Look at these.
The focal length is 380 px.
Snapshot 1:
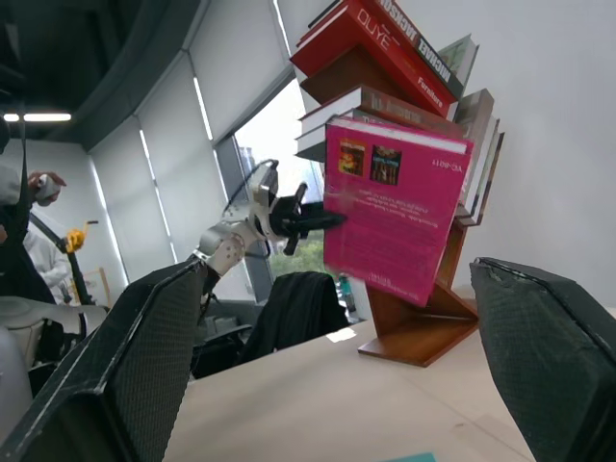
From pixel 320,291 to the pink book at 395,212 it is 82 cm.
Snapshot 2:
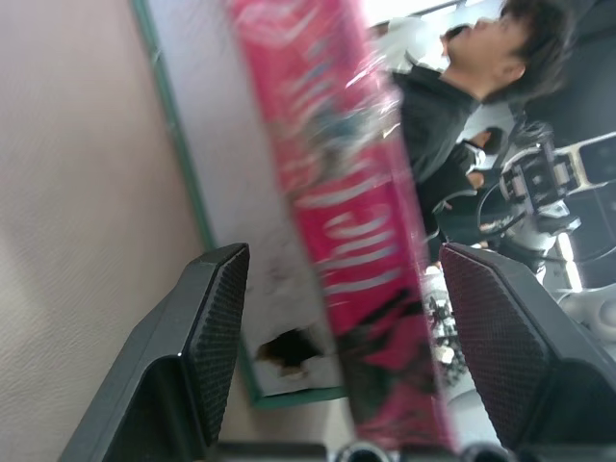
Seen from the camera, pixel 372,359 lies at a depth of 10 cm.
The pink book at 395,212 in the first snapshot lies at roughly 46 cm from the camera.
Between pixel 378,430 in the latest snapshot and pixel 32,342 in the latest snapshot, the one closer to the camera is pixel 32,342 in the latest snapshot.
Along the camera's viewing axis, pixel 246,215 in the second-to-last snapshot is 57 cm out.
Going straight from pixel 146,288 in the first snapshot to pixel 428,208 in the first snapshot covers 40 cm.
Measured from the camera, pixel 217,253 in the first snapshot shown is 56 cm away.
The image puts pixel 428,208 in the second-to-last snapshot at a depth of 43 cm.
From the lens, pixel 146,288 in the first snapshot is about 8 cm away.
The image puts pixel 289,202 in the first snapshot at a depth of 55 cm.
